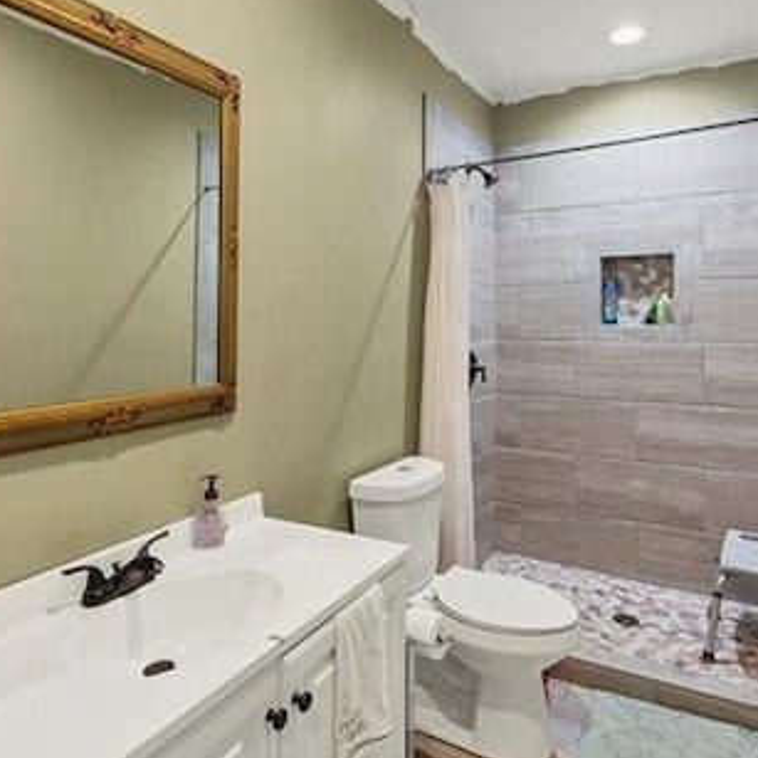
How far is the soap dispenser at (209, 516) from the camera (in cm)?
144.3
